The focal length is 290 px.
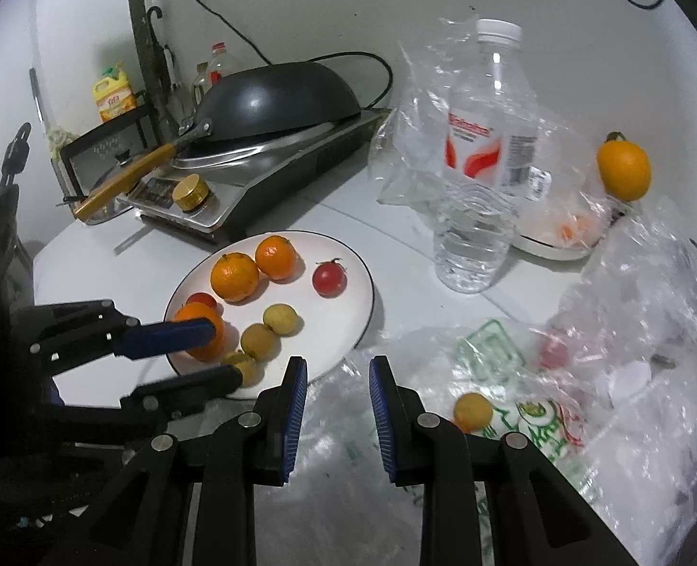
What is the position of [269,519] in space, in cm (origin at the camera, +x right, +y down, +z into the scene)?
(-4.6, 14.3, 13.0)

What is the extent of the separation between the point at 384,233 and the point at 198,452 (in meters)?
0.30

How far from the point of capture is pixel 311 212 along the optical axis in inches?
14.67

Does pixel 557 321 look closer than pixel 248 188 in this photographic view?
Yes

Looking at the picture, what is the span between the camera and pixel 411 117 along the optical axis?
10.70 inches

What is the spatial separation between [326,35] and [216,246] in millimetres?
503

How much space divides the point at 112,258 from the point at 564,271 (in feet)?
2.05

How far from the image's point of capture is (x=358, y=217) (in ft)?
1.17

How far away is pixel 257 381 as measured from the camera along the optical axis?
0.636ft

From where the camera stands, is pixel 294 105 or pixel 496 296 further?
pixel 294 105

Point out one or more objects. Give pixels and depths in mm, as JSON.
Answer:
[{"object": "plastic bag", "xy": [508, 386], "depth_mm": 180}]

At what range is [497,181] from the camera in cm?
17.4

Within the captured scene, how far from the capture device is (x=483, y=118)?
0.504 feet

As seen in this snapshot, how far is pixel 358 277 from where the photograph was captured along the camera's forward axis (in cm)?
24.4

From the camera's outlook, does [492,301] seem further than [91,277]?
No

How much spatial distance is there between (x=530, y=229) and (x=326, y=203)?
25.9 cm

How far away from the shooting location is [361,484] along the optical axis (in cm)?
14.9

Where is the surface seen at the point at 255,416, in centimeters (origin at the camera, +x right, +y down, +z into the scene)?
(-2.8, 4.0, 7.9)
